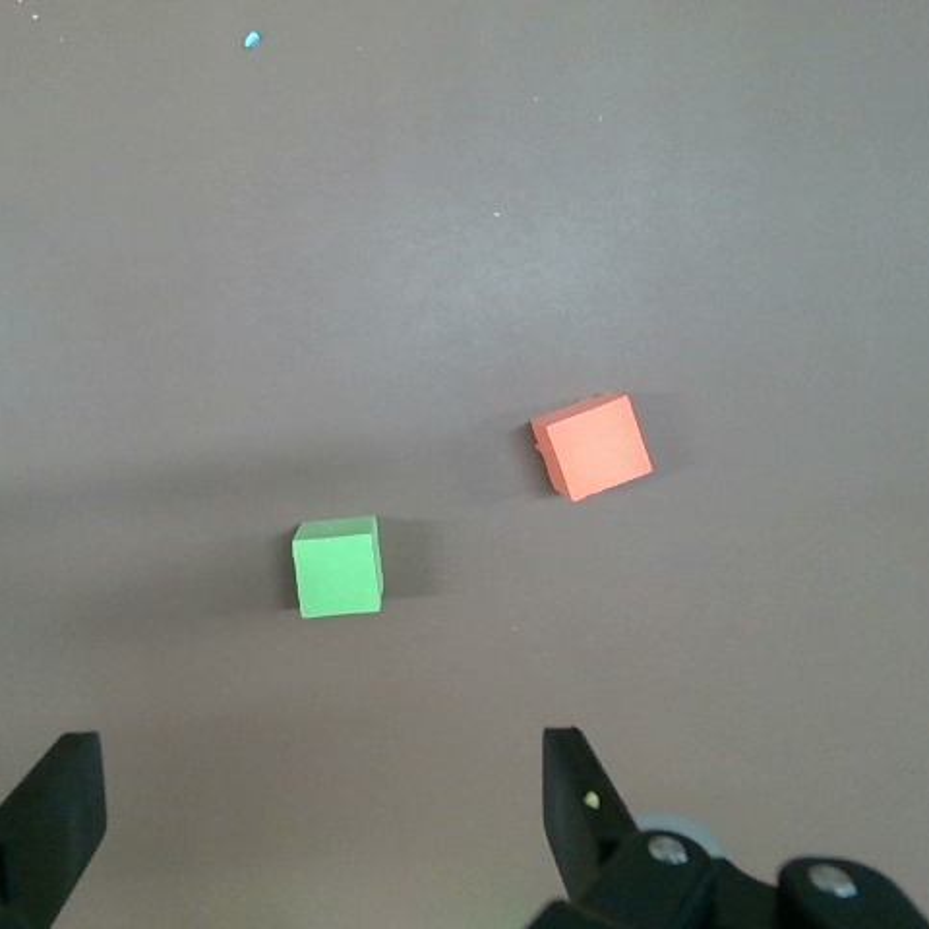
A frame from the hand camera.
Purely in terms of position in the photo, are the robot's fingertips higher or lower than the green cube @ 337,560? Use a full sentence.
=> The robot's fingertips are lower in the photo.
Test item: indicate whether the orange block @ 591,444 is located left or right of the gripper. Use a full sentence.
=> In the photo, the orange block @ 591,444 is found to the right of the gripper.
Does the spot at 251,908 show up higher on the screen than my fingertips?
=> No.
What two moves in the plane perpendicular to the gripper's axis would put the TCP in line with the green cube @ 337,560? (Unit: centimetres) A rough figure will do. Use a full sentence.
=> Move the gripper 1 cm to the left and 5 cm down.
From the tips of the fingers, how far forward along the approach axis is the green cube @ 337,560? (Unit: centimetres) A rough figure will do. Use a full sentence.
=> The forward distance from the fingertips along the tool axis to the green cube @ 337,560 is 38 cm.
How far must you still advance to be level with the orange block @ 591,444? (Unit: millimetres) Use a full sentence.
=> Counting only the direction the gripper points, the orange block @ 591,444 is ahead of the jaw tips by 371 mm.
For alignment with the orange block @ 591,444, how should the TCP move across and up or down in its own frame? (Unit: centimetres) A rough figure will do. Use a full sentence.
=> It's 17 cm to the right and 3 cm up in the gripper's frame.
